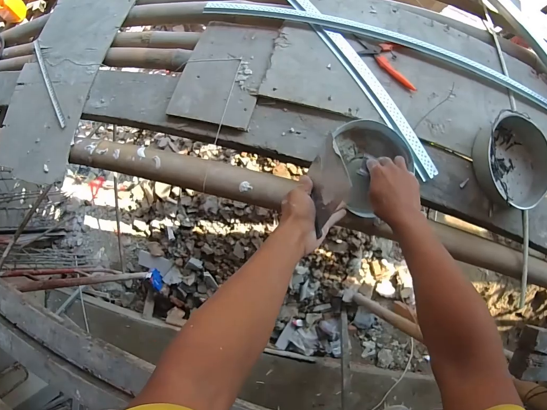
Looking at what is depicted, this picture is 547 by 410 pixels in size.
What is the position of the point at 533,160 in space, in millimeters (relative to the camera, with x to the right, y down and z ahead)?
(581, -125, 554)

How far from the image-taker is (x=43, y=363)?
55.3cm

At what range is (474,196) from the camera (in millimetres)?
570

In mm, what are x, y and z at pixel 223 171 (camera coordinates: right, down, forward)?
(-95, -65, 615)

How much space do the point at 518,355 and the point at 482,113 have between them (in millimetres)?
543

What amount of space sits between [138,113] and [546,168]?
916 mm

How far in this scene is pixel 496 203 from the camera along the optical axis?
562 mm

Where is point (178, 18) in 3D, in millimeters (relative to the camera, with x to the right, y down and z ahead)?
(-228, -450, 656)

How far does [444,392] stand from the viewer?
24.5cm

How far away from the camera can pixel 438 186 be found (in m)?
0.581

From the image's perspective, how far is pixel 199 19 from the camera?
0.655m

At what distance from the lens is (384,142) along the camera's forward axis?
0.595m

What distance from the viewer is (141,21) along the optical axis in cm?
66.9

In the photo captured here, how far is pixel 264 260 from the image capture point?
0.370m

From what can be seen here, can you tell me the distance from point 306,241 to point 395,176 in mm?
174
